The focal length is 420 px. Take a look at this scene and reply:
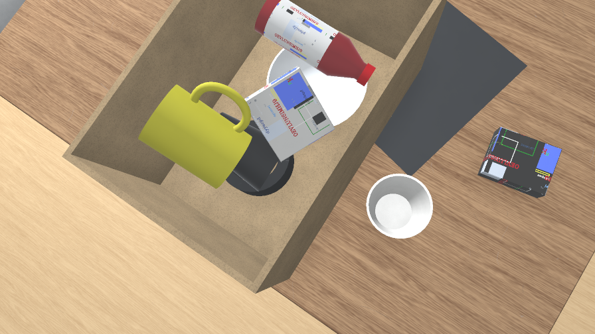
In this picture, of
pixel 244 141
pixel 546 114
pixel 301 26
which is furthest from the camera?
pixel 546 114

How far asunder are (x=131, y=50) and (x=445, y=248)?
606 millimetres

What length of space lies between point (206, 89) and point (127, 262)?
3.357 ft

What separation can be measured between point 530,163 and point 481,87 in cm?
13.6

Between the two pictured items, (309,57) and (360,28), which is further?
(360,28)

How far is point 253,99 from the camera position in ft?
1.565

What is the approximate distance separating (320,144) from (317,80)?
0.343ft

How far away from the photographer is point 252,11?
2.051ft

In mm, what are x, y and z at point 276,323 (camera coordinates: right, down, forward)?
(-60, 453, 1201)

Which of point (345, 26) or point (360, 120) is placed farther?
point (345, 26)

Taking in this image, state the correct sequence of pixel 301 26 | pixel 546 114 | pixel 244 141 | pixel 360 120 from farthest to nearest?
pixel 546 114 > pixel 301 26 > pixel 244 141 > pixel 360 120

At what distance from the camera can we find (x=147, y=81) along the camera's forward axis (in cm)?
50.0

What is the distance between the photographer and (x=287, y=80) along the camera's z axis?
18.68 inches

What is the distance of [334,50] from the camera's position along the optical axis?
558 millimetres

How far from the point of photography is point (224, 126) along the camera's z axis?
461 millimetres

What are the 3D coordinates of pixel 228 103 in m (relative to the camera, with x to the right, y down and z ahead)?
(-0.113, -0.103, 0.676)

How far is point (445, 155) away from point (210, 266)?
86.2cm

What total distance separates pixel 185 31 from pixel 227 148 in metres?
0.170

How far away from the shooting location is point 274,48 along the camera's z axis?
685 millimetres

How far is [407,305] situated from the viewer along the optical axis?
0.585 m

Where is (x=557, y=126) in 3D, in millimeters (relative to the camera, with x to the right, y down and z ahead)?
(379, -59, 606)

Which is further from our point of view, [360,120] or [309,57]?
[309,57]

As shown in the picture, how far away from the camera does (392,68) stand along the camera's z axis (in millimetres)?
425
